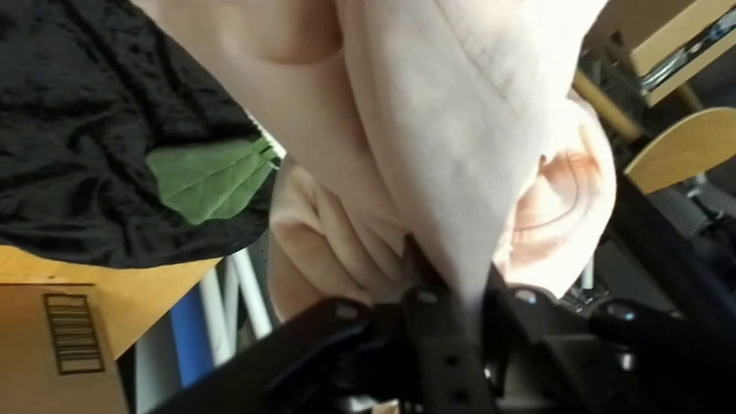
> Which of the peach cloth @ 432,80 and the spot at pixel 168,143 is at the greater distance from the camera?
spot at pixel 168,143
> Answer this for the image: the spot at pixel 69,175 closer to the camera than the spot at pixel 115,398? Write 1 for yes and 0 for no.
1
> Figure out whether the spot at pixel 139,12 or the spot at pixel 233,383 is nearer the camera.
spot at pixel 233,383
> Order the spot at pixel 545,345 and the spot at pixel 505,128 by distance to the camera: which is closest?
spot at pixel 545,345
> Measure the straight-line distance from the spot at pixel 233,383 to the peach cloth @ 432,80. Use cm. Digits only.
8.1
